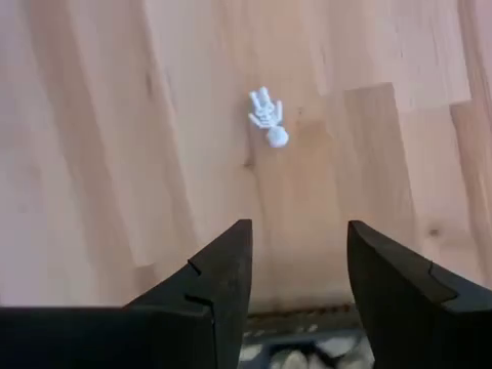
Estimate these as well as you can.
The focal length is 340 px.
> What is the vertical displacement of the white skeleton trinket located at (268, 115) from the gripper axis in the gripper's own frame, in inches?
1.0 inches up.
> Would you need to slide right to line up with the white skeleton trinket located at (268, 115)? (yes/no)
No.
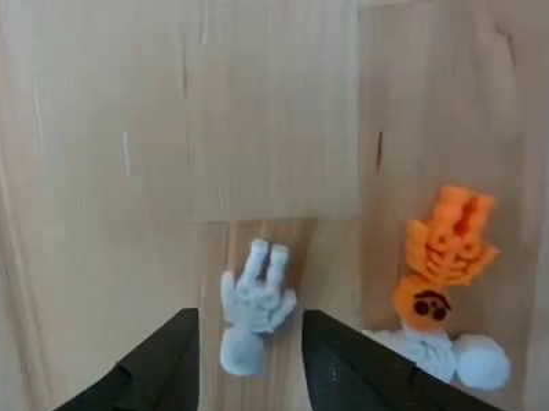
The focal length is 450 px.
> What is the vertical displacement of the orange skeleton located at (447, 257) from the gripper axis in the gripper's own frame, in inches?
0.8 inches up.
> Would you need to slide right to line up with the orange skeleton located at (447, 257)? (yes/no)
Yes.
